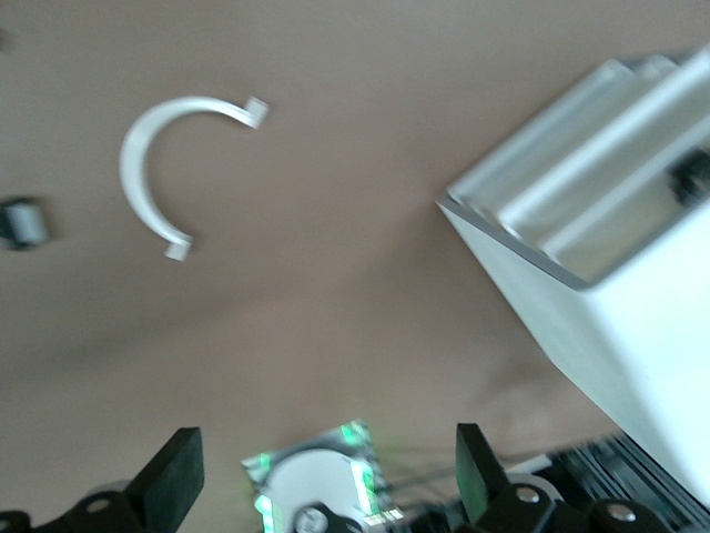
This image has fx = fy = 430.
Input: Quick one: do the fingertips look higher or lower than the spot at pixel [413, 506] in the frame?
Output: Higher.
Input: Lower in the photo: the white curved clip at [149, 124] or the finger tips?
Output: The finger tips.
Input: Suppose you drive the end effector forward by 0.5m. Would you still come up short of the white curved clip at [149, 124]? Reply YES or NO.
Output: NO.
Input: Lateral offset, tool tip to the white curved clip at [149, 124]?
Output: Left by 0.205m.
